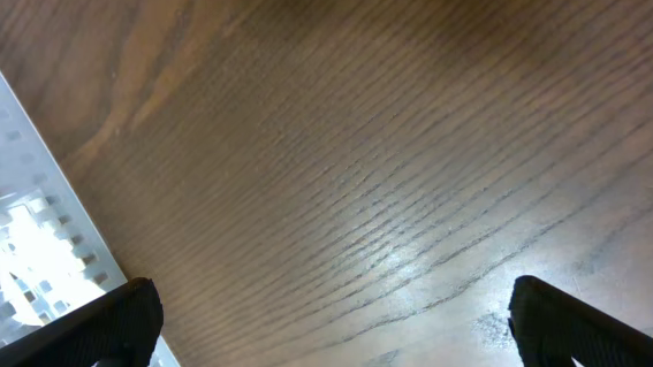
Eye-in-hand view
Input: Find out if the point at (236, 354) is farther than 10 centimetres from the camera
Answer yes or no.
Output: Yes
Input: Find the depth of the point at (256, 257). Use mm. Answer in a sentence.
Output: The point at (256, 257) lies at roughly 208 millimetres from the camera.
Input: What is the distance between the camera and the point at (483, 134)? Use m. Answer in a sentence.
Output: From the lens, the point at (483, 134) is about 0.154 metres away.
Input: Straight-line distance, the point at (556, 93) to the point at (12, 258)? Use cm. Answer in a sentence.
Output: distance from the point at (556, 93) to the point at (12, 258) is roughly 26.6 centimetres
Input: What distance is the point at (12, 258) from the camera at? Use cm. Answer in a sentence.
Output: The point at (12, 258) sits 19.3 centimetres from the camera.
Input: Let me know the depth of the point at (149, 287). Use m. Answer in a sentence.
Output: The camera is separated from the point at (149, 287) by 0.094 metres.
